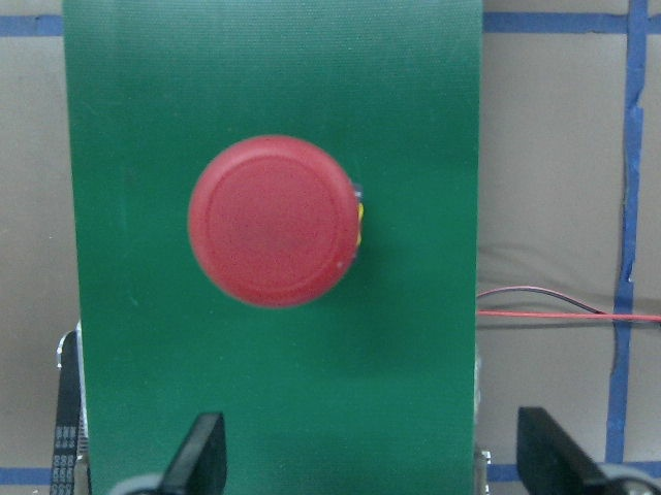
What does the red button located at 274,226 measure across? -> The red button located at 274,226: about 4.9 centimeters.
